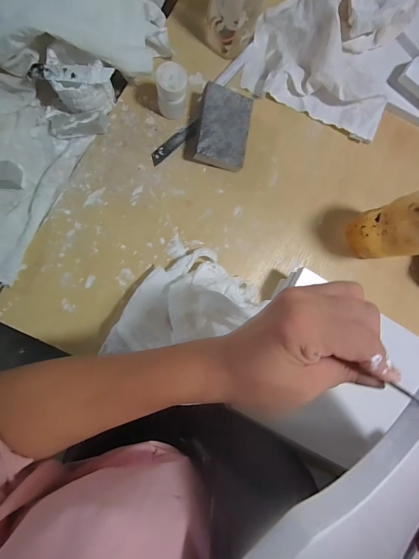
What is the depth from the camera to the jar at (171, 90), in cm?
37.6
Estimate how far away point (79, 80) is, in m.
0.335
